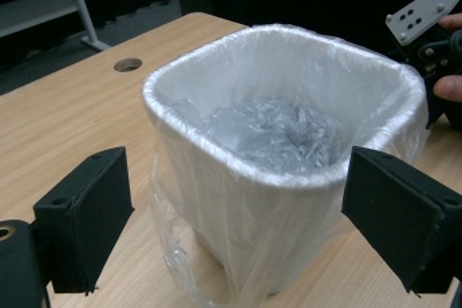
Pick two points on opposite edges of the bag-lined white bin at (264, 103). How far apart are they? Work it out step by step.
Real span ≈ 21.9 cm
Edges: (161, 240), (353, 46)
Span in the image = √((353 − 161)² + (240 − 46)²) = 273 px
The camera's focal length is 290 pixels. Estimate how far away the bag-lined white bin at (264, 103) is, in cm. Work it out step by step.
Distance = focal length × real span / span in the image = 290 × 21.9 / 273 = 23.3 cm
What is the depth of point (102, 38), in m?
2.10
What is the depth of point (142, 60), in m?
0.52
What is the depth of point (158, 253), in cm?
26.3
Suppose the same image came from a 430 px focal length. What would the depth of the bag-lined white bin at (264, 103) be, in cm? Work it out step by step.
Distance = focal length × real span / span in the image = 430 × 21.9 / 273 = 34.5 cm
